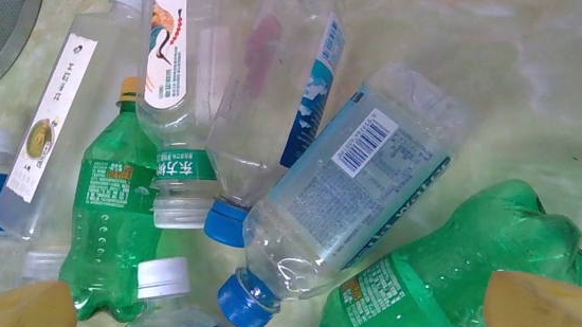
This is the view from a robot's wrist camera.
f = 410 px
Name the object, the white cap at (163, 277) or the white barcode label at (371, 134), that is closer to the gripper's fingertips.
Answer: The white barcode label.
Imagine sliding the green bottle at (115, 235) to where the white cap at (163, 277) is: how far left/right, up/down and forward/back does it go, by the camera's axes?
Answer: 33 millimeters right, 22 millimeters down and 14 millimeters back.
